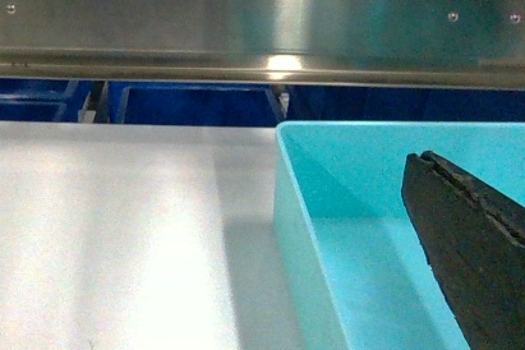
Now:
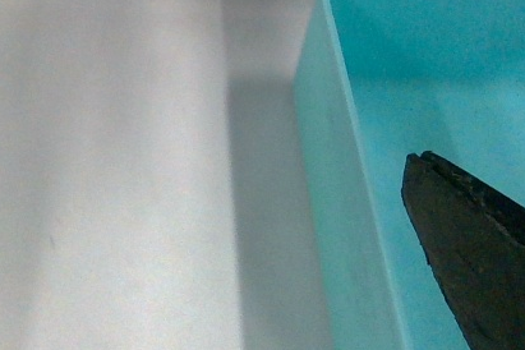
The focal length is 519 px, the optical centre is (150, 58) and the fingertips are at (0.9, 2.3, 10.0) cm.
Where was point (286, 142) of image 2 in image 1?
[273, 265]
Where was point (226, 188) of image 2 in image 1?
[228, 300]
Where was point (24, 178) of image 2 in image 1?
[64, 295]
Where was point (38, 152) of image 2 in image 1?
[74, 276]
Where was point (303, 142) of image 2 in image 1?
[285, 263]
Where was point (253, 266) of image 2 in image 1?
out of view
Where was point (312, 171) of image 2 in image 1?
[293, 280]
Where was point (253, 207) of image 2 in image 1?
[250, 314]
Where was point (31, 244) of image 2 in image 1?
[74, 347]
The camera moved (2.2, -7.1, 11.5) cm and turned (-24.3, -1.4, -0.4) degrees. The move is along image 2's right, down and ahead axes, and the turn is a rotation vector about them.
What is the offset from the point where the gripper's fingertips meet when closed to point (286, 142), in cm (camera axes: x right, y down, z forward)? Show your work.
Match in image 1: (273, 265)
Lens distortion: small
Corrected for the turn = (273, 265) rotated by (24.3, 1.4, 0.4) degrees = (277, 36)
Shift in y = 36 - 142 = -106 px
Pixels from centre = 36 - 58 = -22 px
Depth = (focal length * move down - pixels from centre * move ahead) / shift = (519 * (-7.1) - (-22) * 11.5) / (-106) = (-3684.9 - (-253)) / (-106) = -3431.9 / (-106) = 32.4 cm
Right of the camera = (x - centre x) * depth / focal length = (286 - 150) * 32.4 / 519 = 8.5 cm
Down from the camera = (y - centre y) * depth / focal length = (142 - 58) * 32.4 / 519 = 5.2 cm
Offset = (right, down, depth) - fingertips = (8.5, 5.2, 32.4) - (0.9, 2.3, 10.0) = (7.6, 2.9, 22.4) cm
Between the fingers? no
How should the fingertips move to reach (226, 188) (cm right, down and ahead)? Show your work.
Match in image 1: (228, 300)
Lens distortion: small
Corrected for the turn = (228, 300) rotated by (24.3, 1.4, 0.4) degrees = (232, 65)
Shift in y = 65 - 188 = -123 px
Pixels from centre = 65 - 58 = 7 px
Depth = (focal length * move down - pixels from centre * move ahead) / shift = (519 * (-7.1) - 7 * 11.5) / (-123) = (-3684.9 - 80.5) / (-123) = -3765.4 / (-123) = 30.6 cm
Right of the camera = (x - centre x) * depth / focal length = (226 - 150) * 30.6 / 519 = 4.5 cm
Down from the camera = (y - centre y) * depth / focal length = (188 - 58) * 30.6 / 519 = 7.7 cm
Offset = (right, down, depth) - fingertips = (4.5, 7.7, 30.6) - (0.9, 2.3, 10.0) = (3.6, 5.4, 20.6) cm
Between the fingers? no
